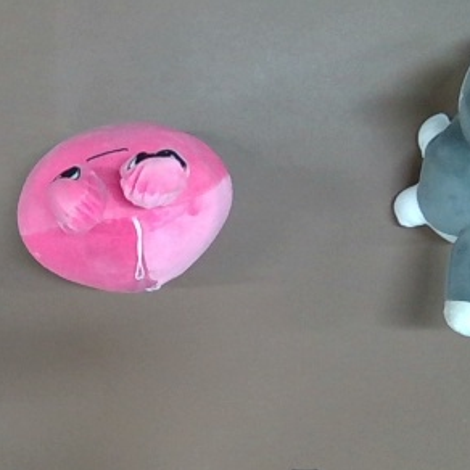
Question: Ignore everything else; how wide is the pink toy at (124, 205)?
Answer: 6.6 in

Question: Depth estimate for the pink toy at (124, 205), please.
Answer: 18.9 in

